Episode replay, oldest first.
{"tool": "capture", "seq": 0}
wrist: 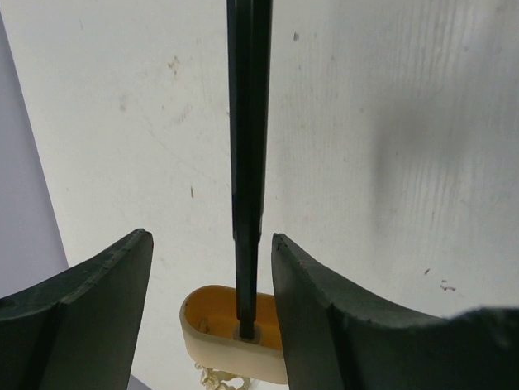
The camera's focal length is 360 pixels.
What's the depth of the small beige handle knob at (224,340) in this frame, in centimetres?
From the viewpoint of this photo, the small beige handle knob at (224,340) is 15.6 centimetres away.
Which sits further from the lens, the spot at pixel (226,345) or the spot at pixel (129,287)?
Between the spot at pixel (129,287) and the spot at pixel (226,345), the one lying at greater depth is the spot at pixel (226,345).
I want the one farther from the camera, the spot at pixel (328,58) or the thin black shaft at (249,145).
Looking at the spot at pixel (328,58) and the thin black shaft at (249,145), the one further back is the spot at pixel (328,58).
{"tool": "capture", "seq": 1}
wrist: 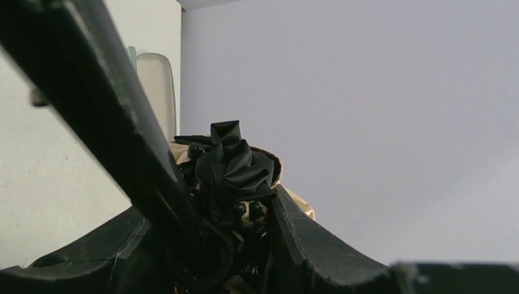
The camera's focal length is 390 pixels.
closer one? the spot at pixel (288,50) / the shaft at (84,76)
Between the spot at pixel (288,50) and the shaft at (84,76), the one more in the foreground is the shaft at (84,76).
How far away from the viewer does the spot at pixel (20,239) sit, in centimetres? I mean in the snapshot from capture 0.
The spot at pixel (20,239) sits 55.8 centimetres from the camera.
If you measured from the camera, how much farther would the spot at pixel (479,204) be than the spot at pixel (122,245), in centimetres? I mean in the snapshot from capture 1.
The offset in depth of the spot at pixel (479,204) relative to the spot at pixel (122,245) is 63.7 centimetres.
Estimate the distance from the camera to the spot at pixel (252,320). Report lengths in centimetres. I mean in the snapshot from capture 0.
From where the picture was taken, the spot at pixel (252,320) is about 15.7 centimetres away.
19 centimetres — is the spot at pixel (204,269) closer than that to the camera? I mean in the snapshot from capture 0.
Nope
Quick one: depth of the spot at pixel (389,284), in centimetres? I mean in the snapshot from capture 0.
The camera depth at the spot at pixel (389,284) is 27.9 centimetres.
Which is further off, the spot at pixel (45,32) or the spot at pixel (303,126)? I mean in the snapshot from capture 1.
Of the spot at pixel (45,32) and the spot at pixel (303,126), the one farther from the camera is the spot at pixel (303,126).
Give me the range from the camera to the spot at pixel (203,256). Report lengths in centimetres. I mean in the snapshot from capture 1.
The depth of the spot at pixel (203,256) is 11.1 centimetres.
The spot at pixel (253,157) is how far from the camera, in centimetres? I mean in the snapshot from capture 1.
The distance from the camera to the spot at pixel (253,157) comes out to 13.0 centimetres.
